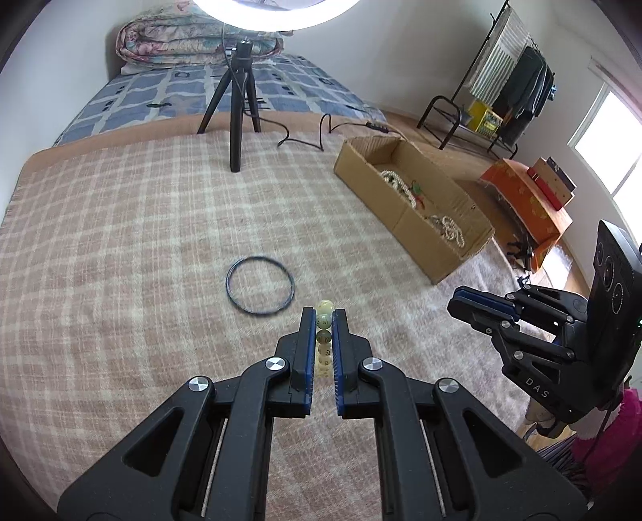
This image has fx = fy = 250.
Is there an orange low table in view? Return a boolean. True
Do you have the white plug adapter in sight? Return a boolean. False
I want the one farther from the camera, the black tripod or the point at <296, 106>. The point at <296, 106>.
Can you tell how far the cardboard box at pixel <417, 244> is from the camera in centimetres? 31.8 cm.
